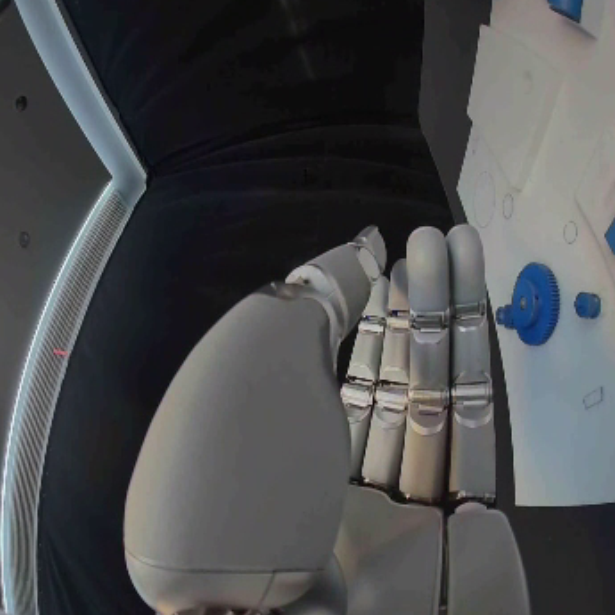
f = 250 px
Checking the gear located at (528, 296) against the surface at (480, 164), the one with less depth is the gear located at (528, 296).
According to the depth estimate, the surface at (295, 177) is 0.870 meters from the camera.
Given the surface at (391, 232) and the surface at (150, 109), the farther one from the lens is the surface at (150, 109).
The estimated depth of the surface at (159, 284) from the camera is 0.860 meters.
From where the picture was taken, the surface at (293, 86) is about 0.944 meters away.
